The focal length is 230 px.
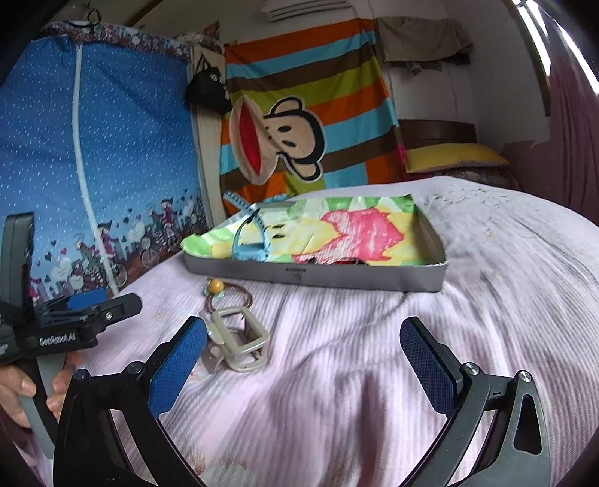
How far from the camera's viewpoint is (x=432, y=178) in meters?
0.543

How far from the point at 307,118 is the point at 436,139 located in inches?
38.90

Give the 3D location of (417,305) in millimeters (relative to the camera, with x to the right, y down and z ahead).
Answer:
(109, 49, 192)

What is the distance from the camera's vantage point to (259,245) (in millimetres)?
334

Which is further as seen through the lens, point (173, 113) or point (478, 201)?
point (173, 113)

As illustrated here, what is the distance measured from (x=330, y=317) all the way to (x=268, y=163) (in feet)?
4.459

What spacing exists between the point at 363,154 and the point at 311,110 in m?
0.526

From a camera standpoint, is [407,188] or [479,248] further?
[407,188]

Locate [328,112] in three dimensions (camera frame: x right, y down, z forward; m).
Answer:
(0.197, -1.022, 1.446)

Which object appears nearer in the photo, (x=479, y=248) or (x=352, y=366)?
(x=352, y=366)

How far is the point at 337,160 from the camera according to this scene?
148.0 centimetres

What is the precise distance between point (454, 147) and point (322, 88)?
102.9 cm

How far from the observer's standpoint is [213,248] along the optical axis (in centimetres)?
36.7

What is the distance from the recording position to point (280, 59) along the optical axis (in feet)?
4.365

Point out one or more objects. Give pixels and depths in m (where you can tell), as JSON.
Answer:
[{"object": "yellow bead", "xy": [215, 286], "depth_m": 0.258}, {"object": "light blue watch", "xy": [250, 239]}, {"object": "grey tray", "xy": [310, 275], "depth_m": 0.251}]

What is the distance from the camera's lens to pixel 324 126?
1.472m

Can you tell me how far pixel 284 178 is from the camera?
54.95 inches

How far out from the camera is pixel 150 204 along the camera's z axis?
862mm
